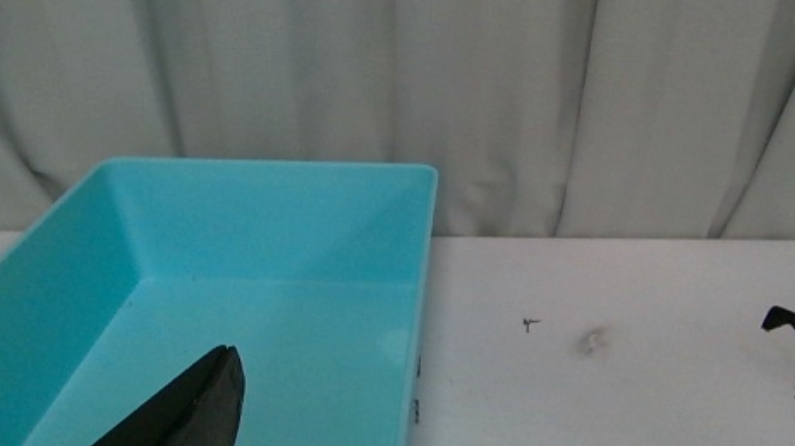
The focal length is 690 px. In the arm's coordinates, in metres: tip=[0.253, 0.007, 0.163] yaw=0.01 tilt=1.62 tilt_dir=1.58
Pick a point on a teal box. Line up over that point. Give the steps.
Teal box: at (242, 302)
Spot straight below the gripper: below the image
Gap right in the image ≈ -0.153 m
Gap up in the image ≈ 0.340 m
Image right, in the arm's axes = (cos(yaw), sin(yaw)) = (cos(0.01), sin(0.01)) = (1.000, 0.010)
Image up, in the arm's axes = (-sin(yaw), cos(yaw)) = (-0.010, 1.000)
Move = gap right × image right + gap up × image up = -0.153 × (1.000, 0.010) + 0.340 × (-0.010, 1.000) = (-0.156, 0.338) m
New position = tip + move = (0.253, 0.007) + (-0.156, 0.338) = (0.097, 0.345) m
Distance to move = √((-0.156)² + 0.338²) = 0.372 m
Lined up before moving (within 0.02 m)? 0.372 ≥ 0.02, so no
